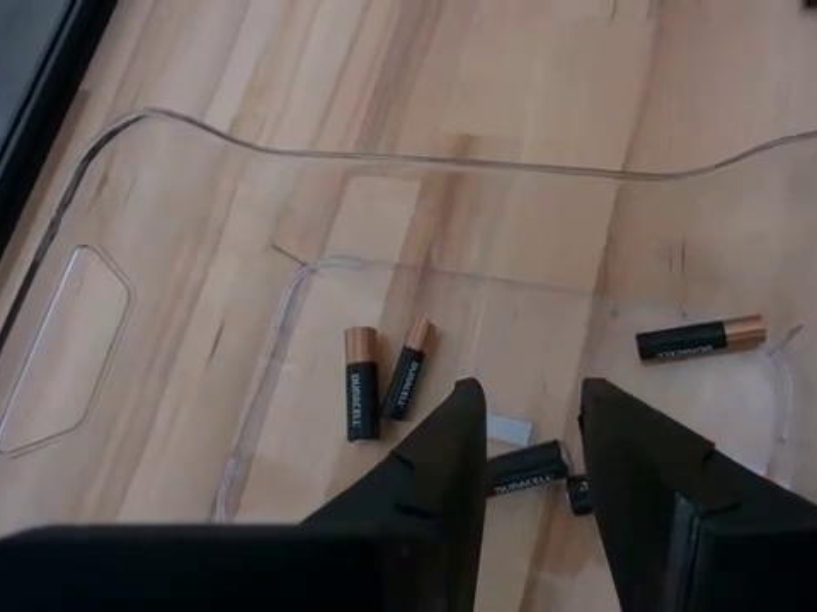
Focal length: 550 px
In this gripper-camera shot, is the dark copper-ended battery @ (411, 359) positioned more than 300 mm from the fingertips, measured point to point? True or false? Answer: False.
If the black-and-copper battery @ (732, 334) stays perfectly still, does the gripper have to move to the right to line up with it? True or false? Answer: True.
